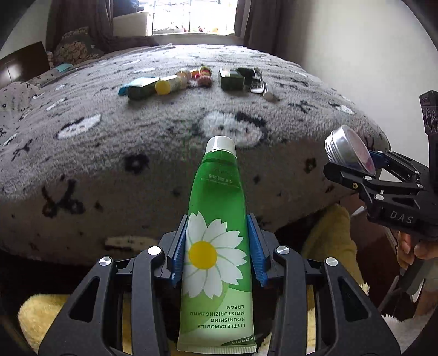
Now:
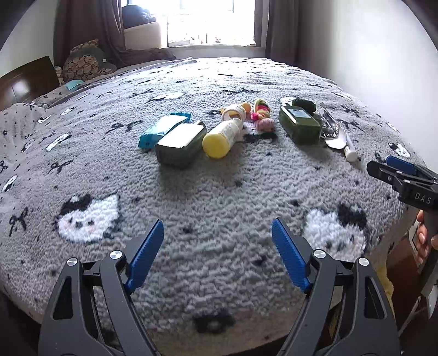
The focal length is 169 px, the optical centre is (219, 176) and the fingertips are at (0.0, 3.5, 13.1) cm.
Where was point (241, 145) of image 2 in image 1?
[182, 90]
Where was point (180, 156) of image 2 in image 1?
[140, 91]
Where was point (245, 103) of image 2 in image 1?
[195, 70]
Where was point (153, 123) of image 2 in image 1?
[129, 82]
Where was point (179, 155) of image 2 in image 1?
[140, 91]
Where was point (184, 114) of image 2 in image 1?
[151, 77]
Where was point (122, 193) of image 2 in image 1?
[104, 112]
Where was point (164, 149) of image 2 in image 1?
[131, 89]
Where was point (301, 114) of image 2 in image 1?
[232, 72]
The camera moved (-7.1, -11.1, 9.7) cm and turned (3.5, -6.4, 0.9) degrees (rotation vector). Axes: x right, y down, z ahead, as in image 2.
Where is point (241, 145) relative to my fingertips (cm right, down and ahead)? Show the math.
Match in image 1: (182, 90)
Lens distortion: too large to triangulate
Estimated depth: about 21.7 cm
Right of the camera = (x - centre x) * depth / focal length = (241 - 219) * 21.7 / 169 = 2.8 cm
Down from the camera = (y - centre y) * depth / focal length = (145 - 176) * 21.7 / 169 = -4.0 cm
From the fingertips = (right, down, depth) - fingertips = (2.8, -4.0, 21.7) - (0.0, 3.5, 13.1) = (2.8, -7.5, 8.6) cm
Is that point where the fingertips would close? no
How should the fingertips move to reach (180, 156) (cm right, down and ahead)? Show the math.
Match in image 1: (140, 91)
Lens distortion: too large to triangulate
Estimated depth: about 17.1 cm
Right of the camera = (x - centre x) * depth / focal length = (180 - 219) * 17.1 / 169 = -3.9 cm
Down from the camera = (y - centre y) * depth / focal length = (156 - 176) * 17.1 / 169 = -2.0 cm
From the fingertips = (right, down, depth) - fingertips = (-3.9, -2.0, 17.1) - (0.0, 3.5, 13.1) = (-3.9, -5.5, 4.0) cm
Is that point where the fingertips would close? no
